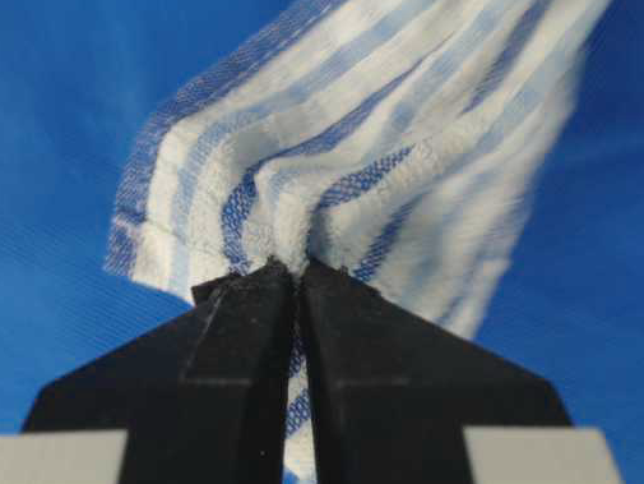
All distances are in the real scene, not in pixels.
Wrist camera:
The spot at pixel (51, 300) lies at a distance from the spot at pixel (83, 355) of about 0.017 m.
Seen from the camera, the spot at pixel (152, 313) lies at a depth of 0.222 m.
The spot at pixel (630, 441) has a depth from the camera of 0.224 m.
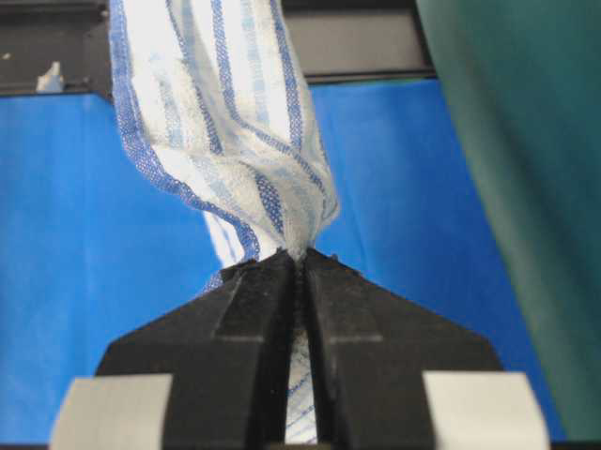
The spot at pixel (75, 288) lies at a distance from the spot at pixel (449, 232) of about 0.288 m.
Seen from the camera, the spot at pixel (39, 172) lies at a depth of 0.471 m.
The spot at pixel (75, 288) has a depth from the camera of 0.439 m.
